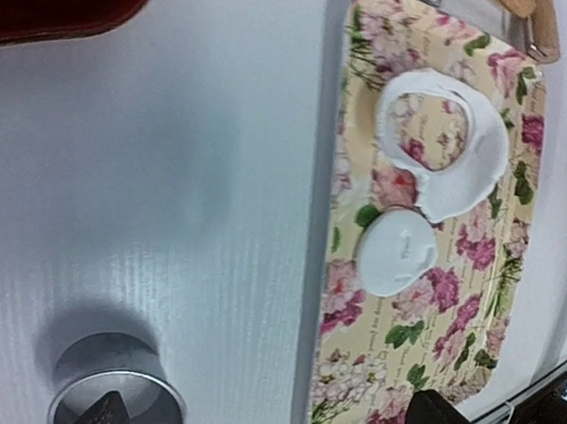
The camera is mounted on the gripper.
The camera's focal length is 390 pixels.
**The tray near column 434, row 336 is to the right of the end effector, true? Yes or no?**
yes

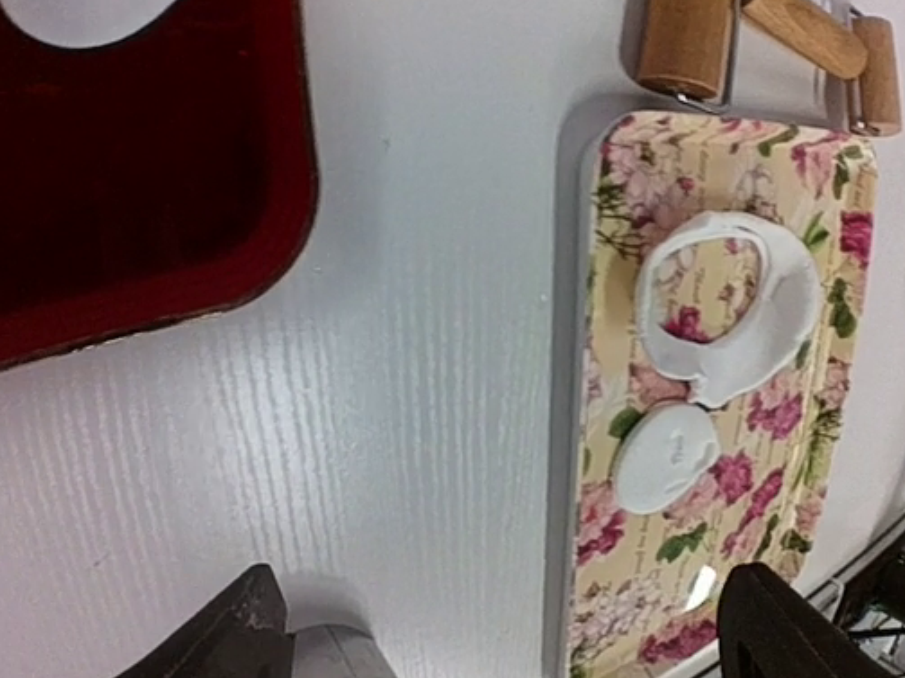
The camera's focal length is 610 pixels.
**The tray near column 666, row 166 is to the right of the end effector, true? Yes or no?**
yes

